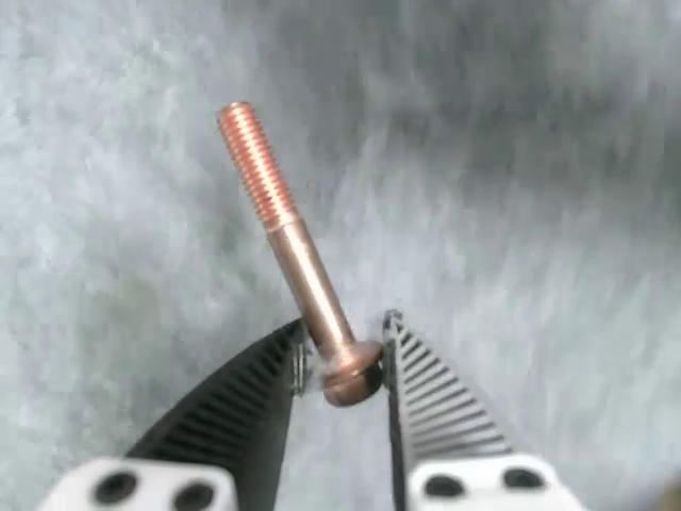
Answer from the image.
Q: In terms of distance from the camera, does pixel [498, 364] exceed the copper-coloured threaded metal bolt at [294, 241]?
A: yes
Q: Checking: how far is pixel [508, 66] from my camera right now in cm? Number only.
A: 15.1
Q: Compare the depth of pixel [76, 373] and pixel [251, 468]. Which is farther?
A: pixel [76, 373]
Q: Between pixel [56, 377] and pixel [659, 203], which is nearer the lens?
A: pixel [659, 203]
